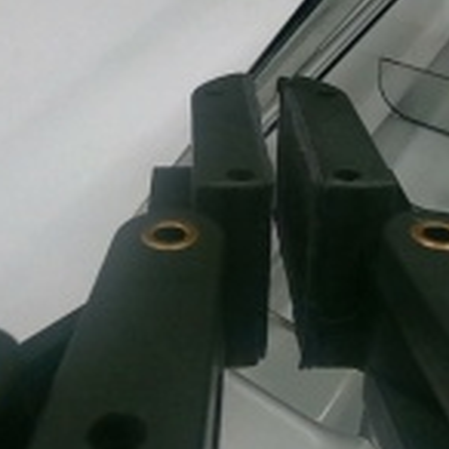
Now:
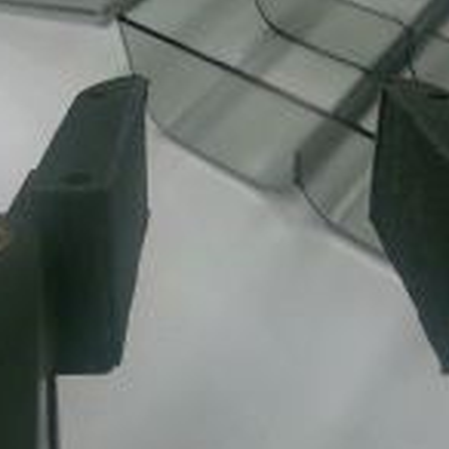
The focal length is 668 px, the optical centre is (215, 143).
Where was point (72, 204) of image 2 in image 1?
on the gripper
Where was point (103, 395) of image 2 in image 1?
out of view
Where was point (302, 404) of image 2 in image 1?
out of view
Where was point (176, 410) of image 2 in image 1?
out of view
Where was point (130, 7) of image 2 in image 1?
hidden
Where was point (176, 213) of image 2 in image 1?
out of view
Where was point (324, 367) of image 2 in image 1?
out of view
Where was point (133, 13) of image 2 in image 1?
hidden
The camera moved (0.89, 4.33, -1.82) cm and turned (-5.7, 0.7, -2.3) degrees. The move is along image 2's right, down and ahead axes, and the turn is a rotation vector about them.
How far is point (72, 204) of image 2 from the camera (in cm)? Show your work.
Match in image 1: it moves with the camera, so can't triangulate
Estimated depth ~ 7.6 cm
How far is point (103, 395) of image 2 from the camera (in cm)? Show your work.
Match in image 1: out of view, so can't triangulate
Estimated depth ~ 16.0 cm
